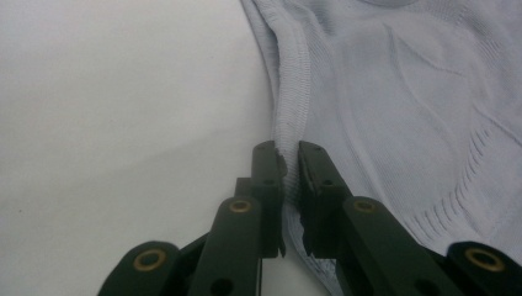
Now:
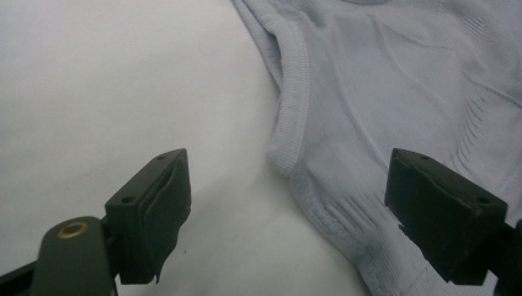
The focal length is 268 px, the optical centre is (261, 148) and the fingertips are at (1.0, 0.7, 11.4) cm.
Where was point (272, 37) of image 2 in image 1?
[273, 35]
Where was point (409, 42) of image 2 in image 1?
[422, 62]
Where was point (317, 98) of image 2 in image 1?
[314, 117]
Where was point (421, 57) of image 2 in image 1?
[433, 80]
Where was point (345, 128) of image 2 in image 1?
[342, 154]
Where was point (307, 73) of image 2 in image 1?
[307, 87]
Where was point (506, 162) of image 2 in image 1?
[500, 202]
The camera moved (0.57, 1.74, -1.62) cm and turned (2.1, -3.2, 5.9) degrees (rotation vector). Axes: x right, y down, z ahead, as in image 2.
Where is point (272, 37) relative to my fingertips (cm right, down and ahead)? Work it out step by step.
In image 1: (273, 35)
Lens distortion: small
Corrected for the turn = (273, 35) rotated by (-2.1, 3.2, -5.9) degrees = (277, 45)
Parallax in y = 45 − 37 = 8 px, too small to triangulate
Depth by eye ≈ 17.9 cm
Right of the camera = (x − centre x) × depth ÷ focal length = (272 − 261) × 17.9 ÷ 268 = 0.7 cm
Down from the camera = (y − centre y) × depth ÷ focal length = (37 − 148) × 17.9 ÷ 268 = -7.4 cm
Offset = (right, down, depth) − fingertips = (0.7, -7.4, 17.9) − (1.0, 0.7, 11.4) = (-0.3, -8.1, 6.5) cm
Is that point where the fingertips would close? no
